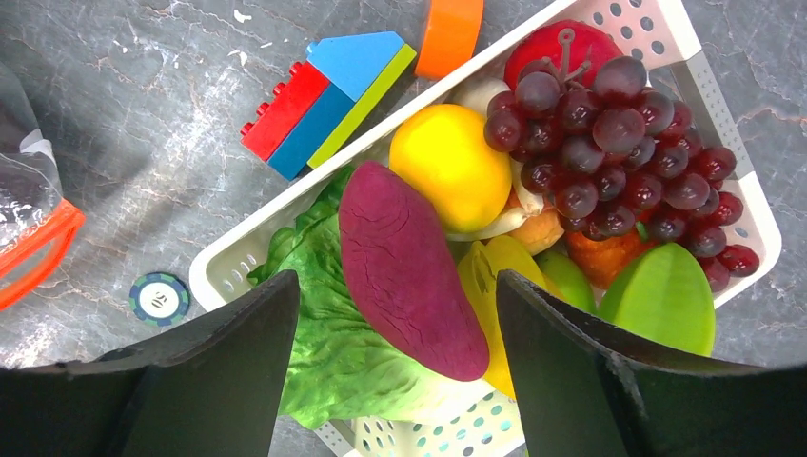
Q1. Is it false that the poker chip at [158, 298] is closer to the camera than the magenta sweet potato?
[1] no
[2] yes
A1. 2

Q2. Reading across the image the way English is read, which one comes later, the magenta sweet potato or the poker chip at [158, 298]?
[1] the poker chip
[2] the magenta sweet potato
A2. 2

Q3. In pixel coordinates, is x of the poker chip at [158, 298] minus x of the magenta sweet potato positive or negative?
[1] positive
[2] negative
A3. 2

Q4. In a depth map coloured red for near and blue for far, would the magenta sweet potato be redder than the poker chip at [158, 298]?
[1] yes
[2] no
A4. 1

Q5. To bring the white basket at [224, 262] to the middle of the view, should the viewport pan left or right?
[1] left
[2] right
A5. 1

